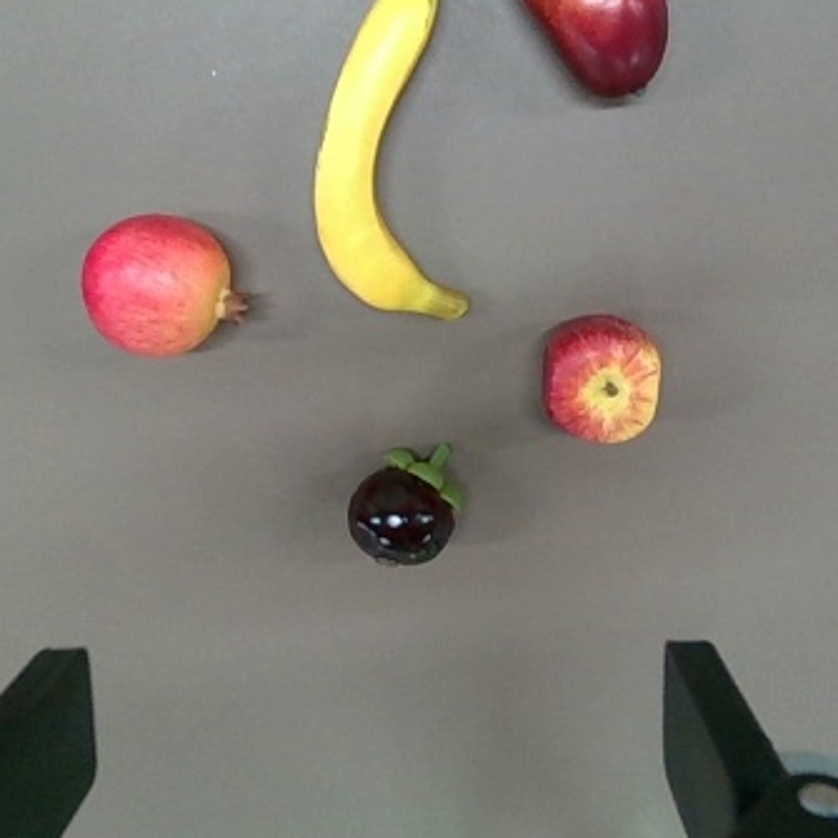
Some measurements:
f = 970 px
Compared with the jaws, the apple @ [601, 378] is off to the right.
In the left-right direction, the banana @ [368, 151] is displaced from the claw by 1.2 inches to the left.
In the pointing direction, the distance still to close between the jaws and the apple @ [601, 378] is 13.7 inches.
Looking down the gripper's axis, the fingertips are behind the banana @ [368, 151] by 14.2 inches.
